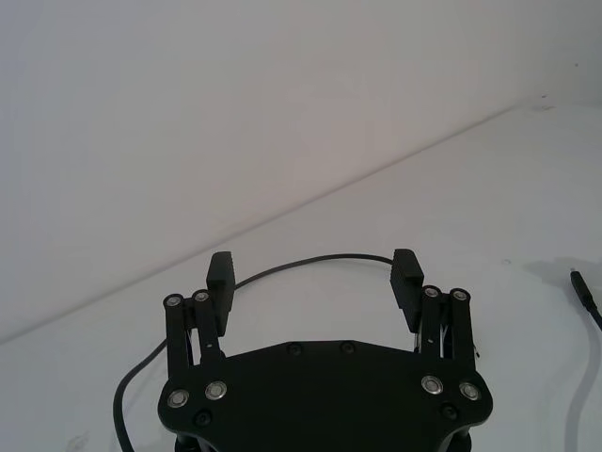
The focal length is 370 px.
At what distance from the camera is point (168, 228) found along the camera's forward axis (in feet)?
1.56

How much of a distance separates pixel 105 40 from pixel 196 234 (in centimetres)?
24.3

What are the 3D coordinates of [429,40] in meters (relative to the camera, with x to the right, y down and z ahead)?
(0.203, -0.293, 0.576)

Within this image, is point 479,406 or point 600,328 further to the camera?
point 600,328

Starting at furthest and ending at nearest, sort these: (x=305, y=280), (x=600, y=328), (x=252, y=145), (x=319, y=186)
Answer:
1. (x=319, y=186)
2. (x=252, y=145)
3. (x=305, y=280)
4. (x=600, y=328)

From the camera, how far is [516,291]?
1.019 ft

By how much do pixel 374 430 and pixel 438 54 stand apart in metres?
0.64

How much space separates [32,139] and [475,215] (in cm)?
48.2

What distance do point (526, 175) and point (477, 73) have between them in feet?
0.85

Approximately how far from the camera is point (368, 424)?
9.3 cm

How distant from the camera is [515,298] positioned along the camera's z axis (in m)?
0.30

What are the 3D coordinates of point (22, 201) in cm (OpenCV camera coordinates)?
(-29.6, -2.7, 39.0)

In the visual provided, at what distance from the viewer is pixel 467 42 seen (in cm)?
61.2

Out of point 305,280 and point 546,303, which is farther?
point 305,280

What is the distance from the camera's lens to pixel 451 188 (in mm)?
478

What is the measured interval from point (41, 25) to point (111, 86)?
74 millimetres

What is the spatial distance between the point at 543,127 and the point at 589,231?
1.093ft

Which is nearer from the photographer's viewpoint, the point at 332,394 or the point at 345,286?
the point at 332,394

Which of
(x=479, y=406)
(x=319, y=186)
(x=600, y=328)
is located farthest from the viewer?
(x=319, y=186)

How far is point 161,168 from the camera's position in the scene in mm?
447

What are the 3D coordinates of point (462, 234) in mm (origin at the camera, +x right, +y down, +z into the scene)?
(171, 8, 389)

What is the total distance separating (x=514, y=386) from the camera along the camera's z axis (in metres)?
0.24

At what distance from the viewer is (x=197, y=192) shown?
479mm
